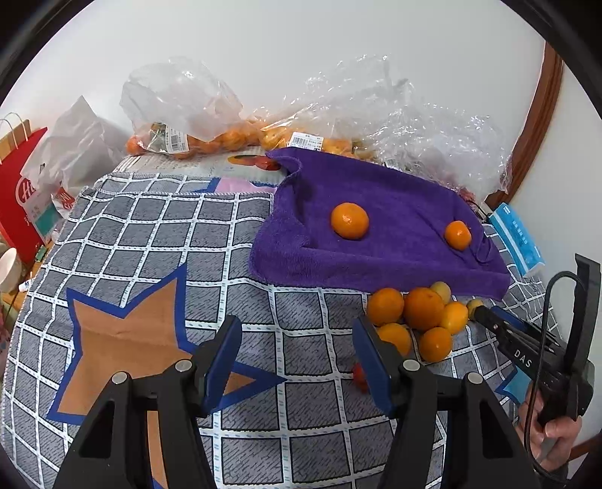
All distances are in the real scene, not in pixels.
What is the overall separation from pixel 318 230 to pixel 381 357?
0.604 ft

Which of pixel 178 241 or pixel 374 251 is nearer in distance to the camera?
pixel 178 241

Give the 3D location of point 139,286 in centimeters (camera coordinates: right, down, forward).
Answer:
(-13.4, 2.1, 16.3)

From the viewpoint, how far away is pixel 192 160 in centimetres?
30.2

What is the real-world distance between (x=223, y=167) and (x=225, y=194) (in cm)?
7.2

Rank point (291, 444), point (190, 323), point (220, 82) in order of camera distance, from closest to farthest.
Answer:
1. point (291, 444)
2. point (190, 323)
3. point (220, 82)

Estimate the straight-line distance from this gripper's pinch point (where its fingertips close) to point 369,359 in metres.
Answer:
0.054

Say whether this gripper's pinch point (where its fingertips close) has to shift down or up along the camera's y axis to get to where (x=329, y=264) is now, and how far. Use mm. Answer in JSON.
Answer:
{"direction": "up", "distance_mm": 32}

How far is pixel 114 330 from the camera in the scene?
0.432 feet

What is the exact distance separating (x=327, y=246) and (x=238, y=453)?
19.8 centimetres

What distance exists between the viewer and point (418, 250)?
0.867ft

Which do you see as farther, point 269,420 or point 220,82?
point 220,82

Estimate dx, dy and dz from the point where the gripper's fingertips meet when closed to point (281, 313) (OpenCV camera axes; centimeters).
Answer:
(-1.2, 0.7, 5.1)

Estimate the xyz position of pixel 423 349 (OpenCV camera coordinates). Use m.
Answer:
(0.108, 0.075, 0.166)

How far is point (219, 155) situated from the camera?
32.6cm

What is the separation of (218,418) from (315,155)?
0.328m

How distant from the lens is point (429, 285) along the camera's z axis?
21.1 cm

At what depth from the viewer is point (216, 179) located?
0.278 meters

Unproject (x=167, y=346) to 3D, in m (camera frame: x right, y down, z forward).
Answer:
(-0.092, 0.061, 0.139)

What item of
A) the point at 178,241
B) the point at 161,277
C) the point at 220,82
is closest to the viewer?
the point at 161,277

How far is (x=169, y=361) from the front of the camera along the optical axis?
0.434 feet

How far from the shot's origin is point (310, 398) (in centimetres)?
13.7

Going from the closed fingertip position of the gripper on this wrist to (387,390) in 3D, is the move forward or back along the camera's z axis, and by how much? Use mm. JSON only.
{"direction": "back", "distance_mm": 64}

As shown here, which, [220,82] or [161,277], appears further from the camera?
[220,82]

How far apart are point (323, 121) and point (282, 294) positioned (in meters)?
0.317

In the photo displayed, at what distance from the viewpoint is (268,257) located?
18.0cm

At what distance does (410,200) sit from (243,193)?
10.43 inches
